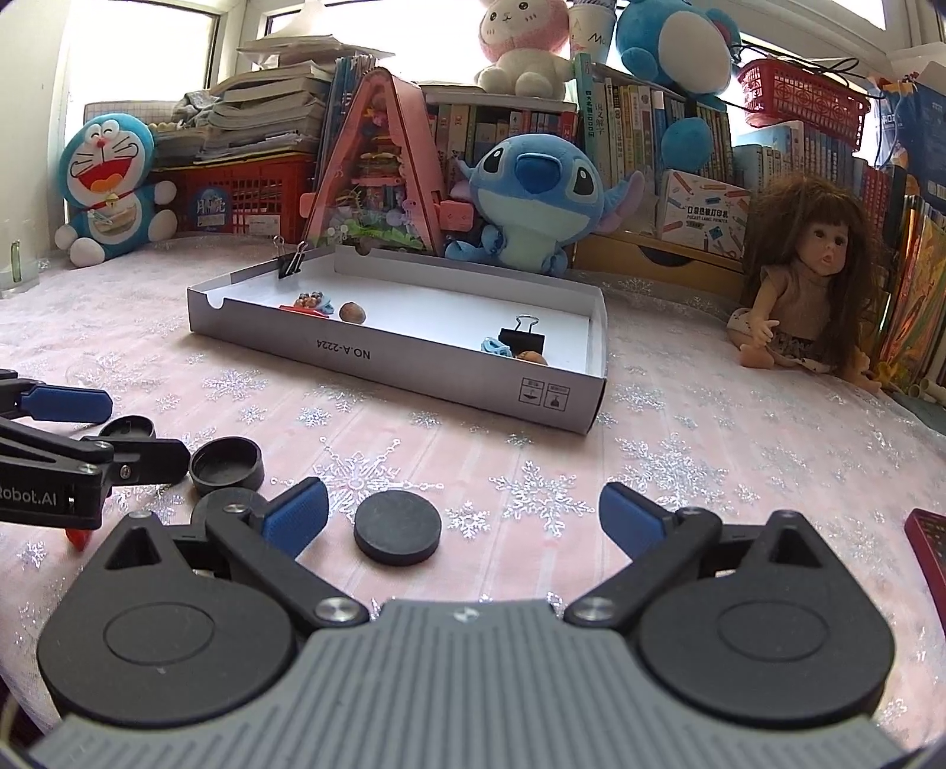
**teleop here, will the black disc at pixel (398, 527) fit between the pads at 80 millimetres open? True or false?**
True

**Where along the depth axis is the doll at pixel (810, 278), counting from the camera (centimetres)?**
37.3 centimetres

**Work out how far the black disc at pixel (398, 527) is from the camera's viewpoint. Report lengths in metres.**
0.155 metres

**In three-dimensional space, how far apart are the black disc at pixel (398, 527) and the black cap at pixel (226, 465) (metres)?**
0.082 metres

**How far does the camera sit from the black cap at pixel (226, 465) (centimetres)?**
16.8 centimetres

